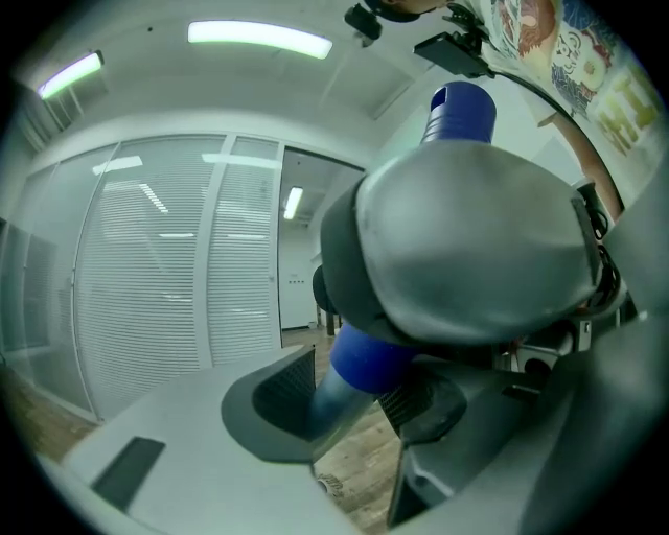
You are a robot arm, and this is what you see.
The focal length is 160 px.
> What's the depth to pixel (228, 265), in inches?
Approximately 34.7 in
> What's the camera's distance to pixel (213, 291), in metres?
Approximately 0.815 m
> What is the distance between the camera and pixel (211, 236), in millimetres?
Approximately 853 mm
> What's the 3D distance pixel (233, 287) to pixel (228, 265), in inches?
Approximately 5.7 in
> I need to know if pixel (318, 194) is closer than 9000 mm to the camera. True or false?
True
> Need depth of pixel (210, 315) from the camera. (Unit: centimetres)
Approximately 78.2 cm
